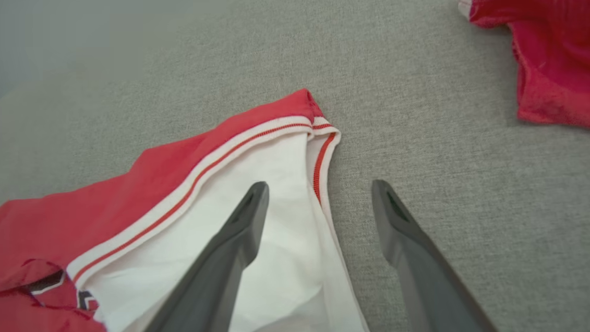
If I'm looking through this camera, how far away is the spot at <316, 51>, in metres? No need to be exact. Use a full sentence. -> Seen from the camera, the spot at <316, 51> lies at a depth of 0.20 metres.
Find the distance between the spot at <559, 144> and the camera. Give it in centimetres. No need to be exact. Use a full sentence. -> The z-distance from the camera to the spot at <559, 144> is 12 centimetres.
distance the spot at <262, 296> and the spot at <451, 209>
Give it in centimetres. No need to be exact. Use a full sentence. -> The distance from the spot at <262, 296> to the spot at <451, 209> is 10 centimetres.
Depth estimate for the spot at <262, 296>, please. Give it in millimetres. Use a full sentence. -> The distance between the lens and the spot at <262, 296> is 117 millimetres.
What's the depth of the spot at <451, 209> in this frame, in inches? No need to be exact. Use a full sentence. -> In this image, the depth of the spot at <451, 209> is roughly 5 inches.
